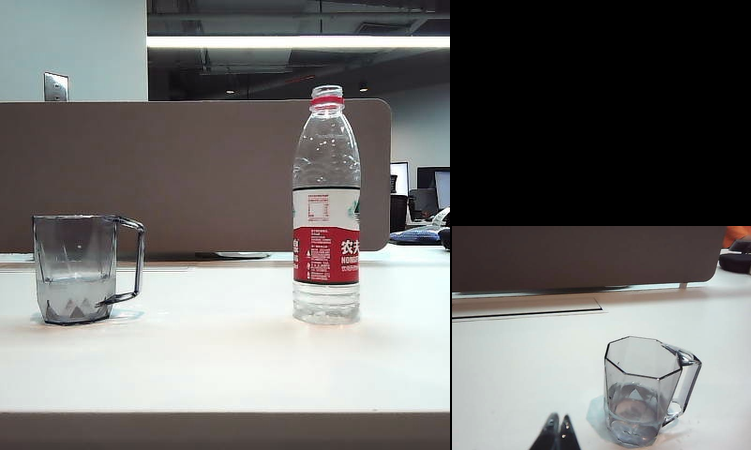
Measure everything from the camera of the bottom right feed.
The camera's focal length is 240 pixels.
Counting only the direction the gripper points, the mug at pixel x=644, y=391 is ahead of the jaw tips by 0.11 m.
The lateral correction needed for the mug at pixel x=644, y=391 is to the right.
